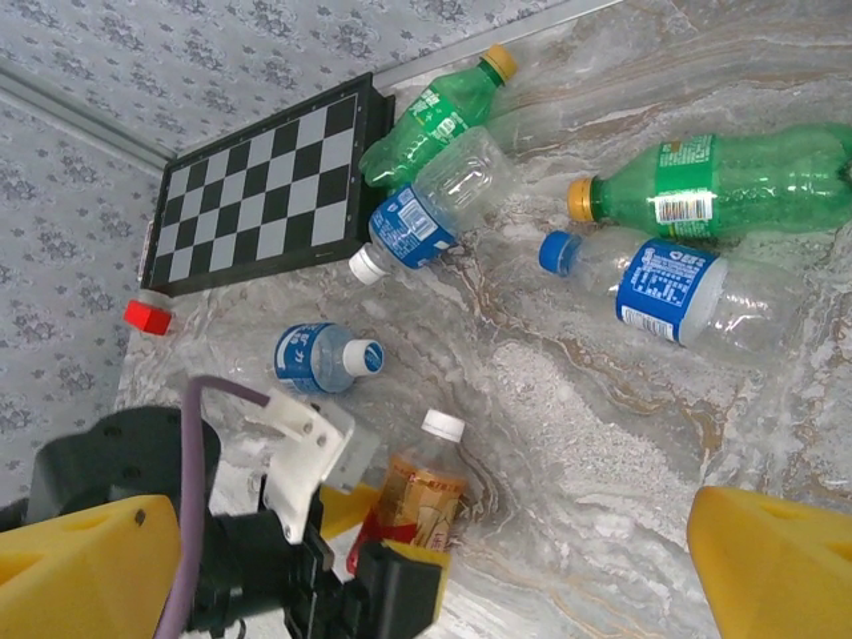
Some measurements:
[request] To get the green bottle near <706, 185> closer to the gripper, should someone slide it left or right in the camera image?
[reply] left
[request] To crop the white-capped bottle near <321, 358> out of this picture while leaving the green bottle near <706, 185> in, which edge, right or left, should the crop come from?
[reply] left
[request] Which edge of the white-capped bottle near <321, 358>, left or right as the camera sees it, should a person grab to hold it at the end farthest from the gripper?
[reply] left
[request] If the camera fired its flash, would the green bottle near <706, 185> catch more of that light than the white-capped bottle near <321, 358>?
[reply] yes
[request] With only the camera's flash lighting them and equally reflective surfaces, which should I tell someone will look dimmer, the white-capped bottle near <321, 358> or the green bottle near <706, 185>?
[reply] the white-capped bottle
